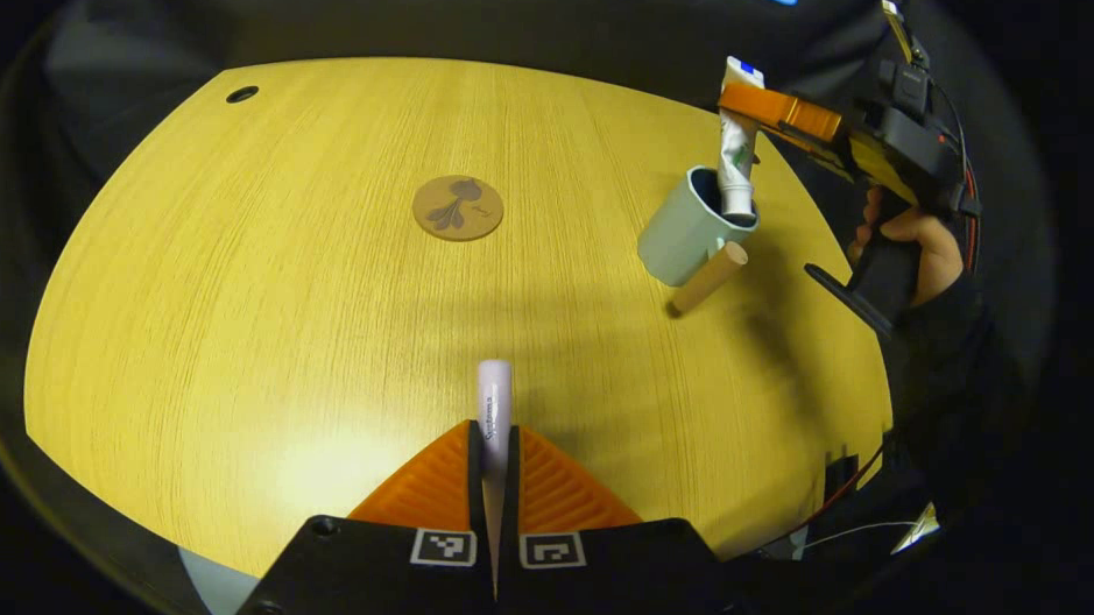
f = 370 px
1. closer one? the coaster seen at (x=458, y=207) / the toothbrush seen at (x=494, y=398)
the toothbrush
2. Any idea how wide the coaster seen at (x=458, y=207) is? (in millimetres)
86 mm
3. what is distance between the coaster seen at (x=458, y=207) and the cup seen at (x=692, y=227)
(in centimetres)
21.1 cm
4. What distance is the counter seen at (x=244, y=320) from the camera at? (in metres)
0.244 m
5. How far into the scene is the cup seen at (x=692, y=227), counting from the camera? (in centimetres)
28.3 cm
